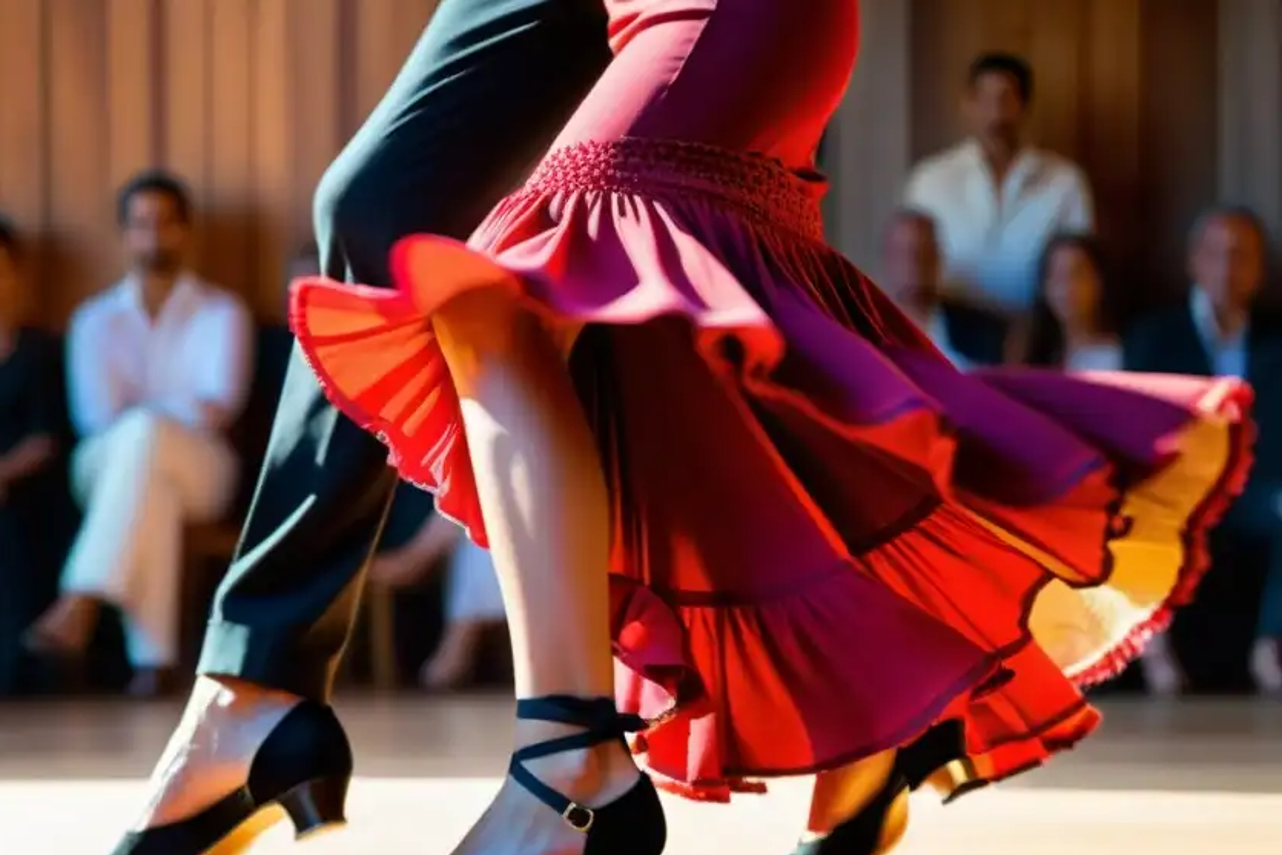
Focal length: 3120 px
Question: What distance separates the low-heeled black pump at (604,845) from the camera?
Answer: Relative to the camera, the low-heeled black pump at (604,845) sits at a depth of 9.7 ft.

